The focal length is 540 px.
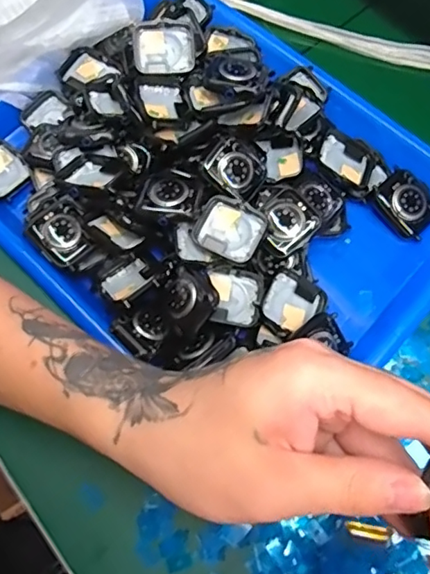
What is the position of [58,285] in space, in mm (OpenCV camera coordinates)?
(-103, -2, 363)

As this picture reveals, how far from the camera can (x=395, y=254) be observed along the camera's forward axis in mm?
374

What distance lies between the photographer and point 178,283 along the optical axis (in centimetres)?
34.6

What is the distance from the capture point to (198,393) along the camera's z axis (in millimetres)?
213

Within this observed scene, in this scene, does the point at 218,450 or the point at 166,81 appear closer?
the point at 218,450

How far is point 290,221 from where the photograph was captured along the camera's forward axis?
0.342 m

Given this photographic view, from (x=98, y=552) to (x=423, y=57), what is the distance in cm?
42.6

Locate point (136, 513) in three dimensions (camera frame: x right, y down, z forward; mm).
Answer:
(-46, 134, 341)

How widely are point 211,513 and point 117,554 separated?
16.1cm

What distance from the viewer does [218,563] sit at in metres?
0.333

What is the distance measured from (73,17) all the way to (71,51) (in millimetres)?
25

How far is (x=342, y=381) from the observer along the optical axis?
0.194m

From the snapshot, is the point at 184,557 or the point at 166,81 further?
the point at 166,81

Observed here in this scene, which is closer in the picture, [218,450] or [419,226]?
[218,450]

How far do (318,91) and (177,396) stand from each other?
0.257 metres

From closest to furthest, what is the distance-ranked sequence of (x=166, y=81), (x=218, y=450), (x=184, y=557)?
(x=218, y=450), (x=184, y=557), (x=166, y=81)

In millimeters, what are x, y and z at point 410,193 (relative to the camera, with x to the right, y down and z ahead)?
(135, -64, 364)

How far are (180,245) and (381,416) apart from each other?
0.612 feet

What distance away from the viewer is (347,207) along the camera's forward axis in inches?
14.79

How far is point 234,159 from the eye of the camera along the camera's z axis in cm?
35.4

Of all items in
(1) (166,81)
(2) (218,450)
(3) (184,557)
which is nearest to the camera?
(2) (218,450)

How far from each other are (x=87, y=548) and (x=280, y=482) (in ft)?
0.624

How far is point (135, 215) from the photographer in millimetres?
346
